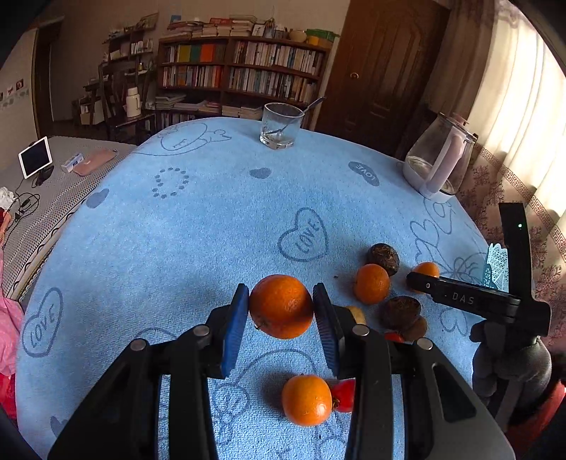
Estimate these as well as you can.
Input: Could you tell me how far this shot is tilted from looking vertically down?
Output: about 44 deg
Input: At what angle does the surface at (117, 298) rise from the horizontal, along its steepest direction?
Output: about 0 deg
